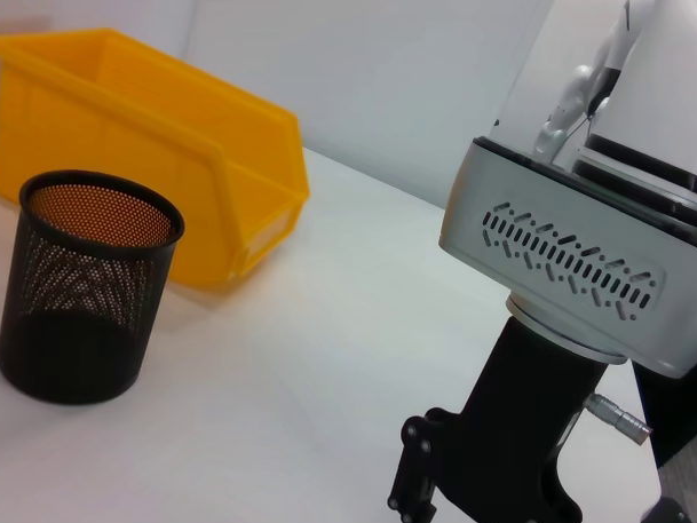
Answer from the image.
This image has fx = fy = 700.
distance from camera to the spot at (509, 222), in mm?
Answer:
244 mm
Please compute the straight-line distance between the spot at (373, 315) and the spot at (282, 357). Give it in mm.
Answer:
119 mm
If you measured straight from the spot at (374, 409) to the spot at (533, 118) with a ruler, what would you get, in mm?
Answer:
2149 mm
